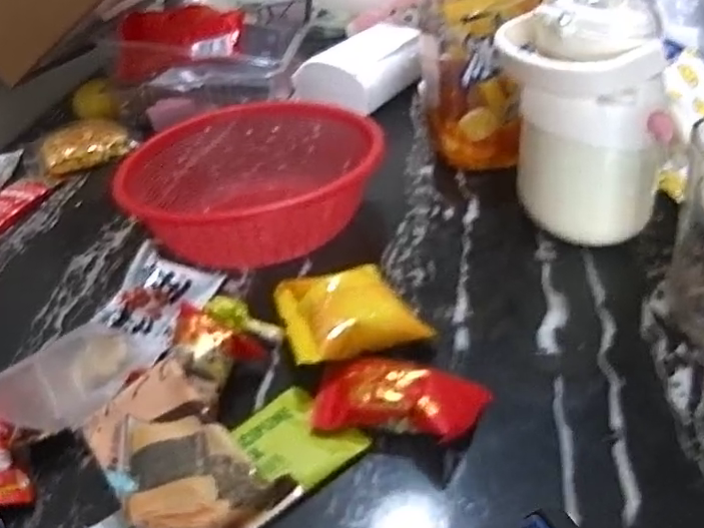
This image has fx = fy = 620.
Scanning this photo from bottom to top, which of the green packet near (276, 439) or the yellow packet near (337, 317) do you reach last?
the yellow packet
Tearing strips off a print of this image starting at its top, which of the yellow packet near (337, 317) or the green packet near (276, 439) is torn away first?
the yellow packet
